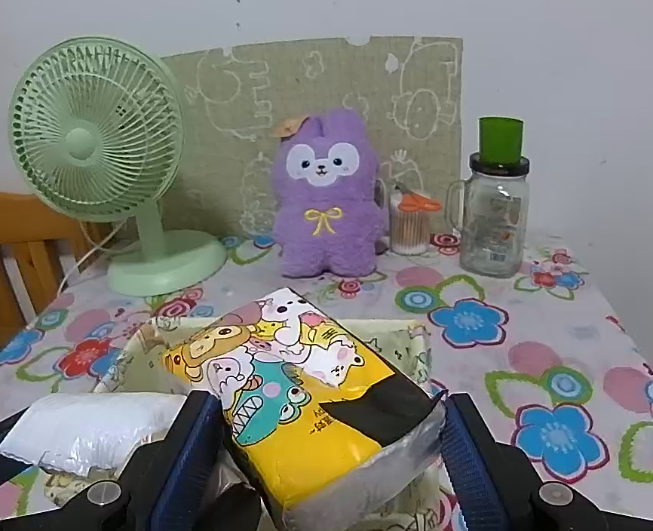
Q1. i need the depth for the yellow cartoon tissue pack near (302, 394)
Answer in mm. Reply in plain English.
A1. In this image, the depth of the yellow cartoon tissue pack near (302, 394) is roughly 105mm.

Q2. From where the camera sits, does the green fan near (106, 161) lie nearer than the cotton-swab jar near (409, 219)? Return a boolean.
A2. true

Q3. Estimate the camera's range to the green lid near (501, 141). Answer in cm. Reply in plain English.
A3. Seen from the camera, the green lid near (501, 141) lies at a depth of 47.6cm.

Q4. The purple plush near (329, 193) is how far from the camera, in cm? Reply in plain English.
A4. The range from the camera to the purple plush near (329, 193) is 54.5cm.

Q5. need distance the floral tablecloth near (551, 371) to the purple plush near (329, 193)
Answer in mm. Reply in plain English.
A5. Measured in 3D, the distance from the floral tablecloth near (551, 371) to the purple plush near (329, 193) is 317mm.

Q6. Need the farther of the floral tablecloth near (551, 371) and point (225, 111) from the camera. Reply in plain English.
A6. Of the floral tablecloth near (551, 371) and point (225, 111), the more remote from the camera is point (225, 111).

